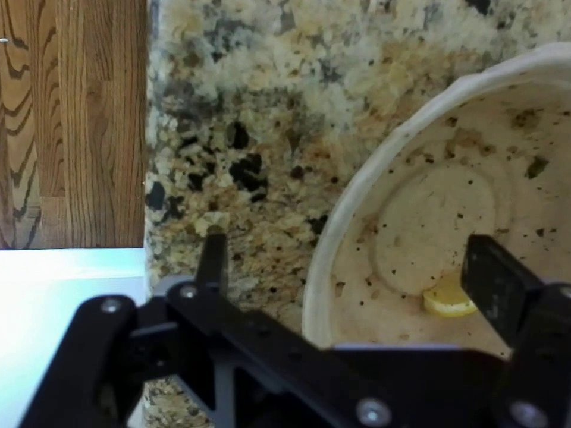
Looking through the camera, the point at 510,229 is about 11 in away.
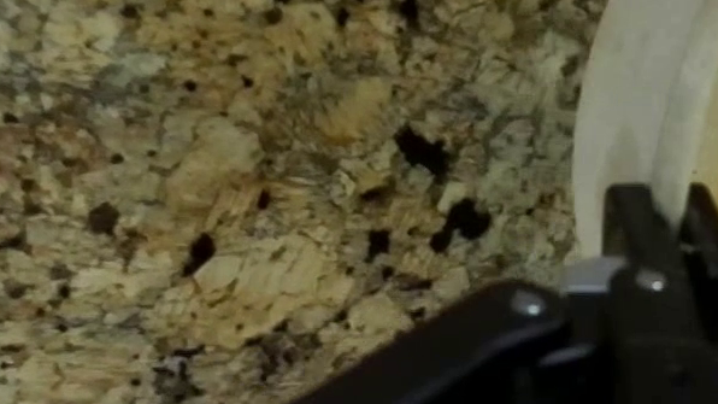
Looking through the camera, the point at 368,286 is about 14 in away.
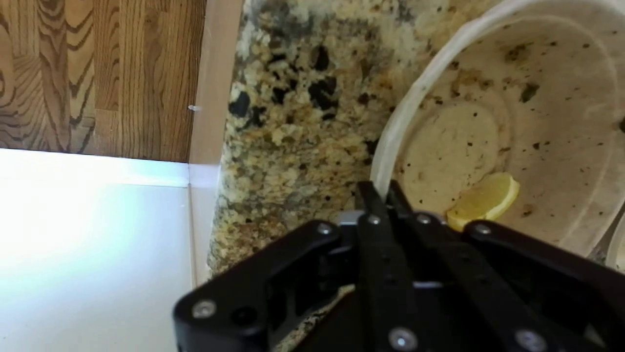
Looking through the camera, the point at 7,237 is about 32 in away.
